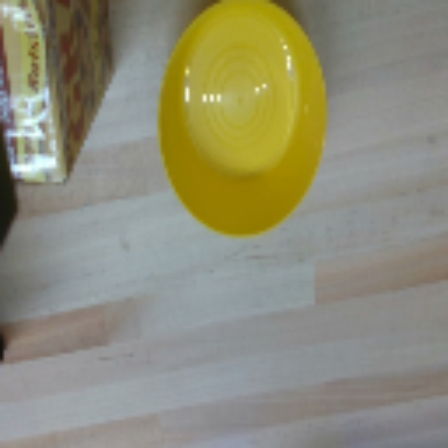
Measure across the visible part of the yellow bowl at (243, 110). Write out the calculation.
Real span ≈ 12.9 cm
Opposite edges: (159, 119), (323, 119)
Span in the image = 323 − 159 = 164 px
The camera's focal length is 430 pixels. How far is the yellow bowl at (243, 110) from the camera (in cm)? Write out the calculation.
Depth = focal length × real span ÷ span in the image = 430 × 12.9 ÷ 164 = 33.8 cm
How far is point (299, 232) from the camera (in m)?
0.384
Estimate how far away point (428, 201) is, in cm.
36.9
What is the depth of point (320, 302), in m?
0.410
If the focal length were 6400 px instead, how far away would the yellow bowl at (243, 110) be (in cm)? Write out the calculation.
Depth = focal length × real span ÷ span in the image = 6400 × 12.9 ÷ 164 = 503.4 cm
